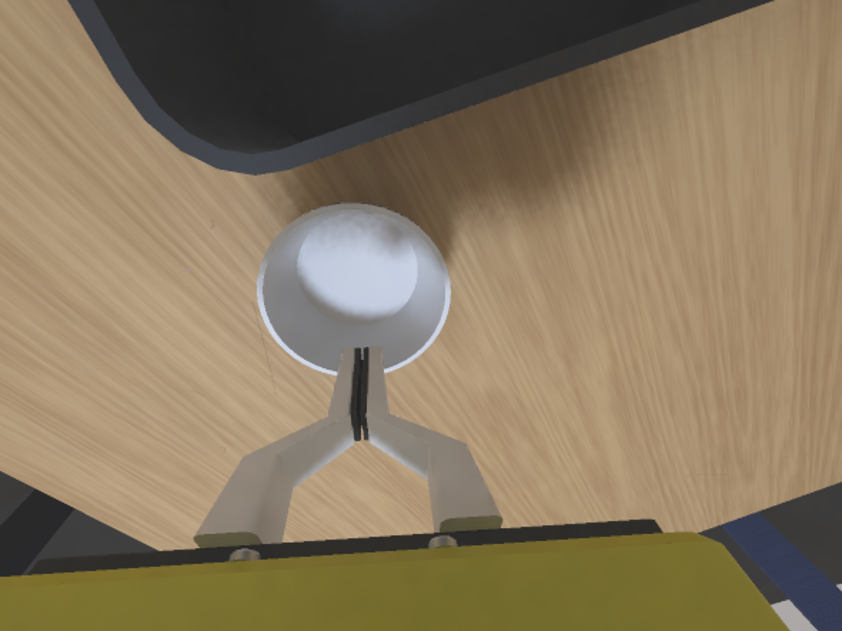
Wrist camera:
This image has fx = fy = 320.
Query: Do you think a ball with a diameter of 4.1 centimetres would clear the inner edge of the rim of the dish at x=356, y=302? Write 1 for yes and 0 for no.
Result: 1
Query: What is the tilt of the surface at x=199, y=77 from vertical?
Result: 0 deg
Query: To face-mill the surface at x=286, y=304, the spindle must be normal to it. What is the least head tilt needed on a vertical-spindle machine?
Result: 77 deg
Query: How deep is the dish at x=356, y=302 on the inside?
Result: 3.3 centimetres
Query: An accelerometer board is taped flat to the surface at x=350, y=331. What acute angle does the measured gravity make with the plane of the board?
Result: 20 deg
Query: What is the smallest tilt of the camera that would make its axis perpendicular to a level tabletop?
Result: 30 deg
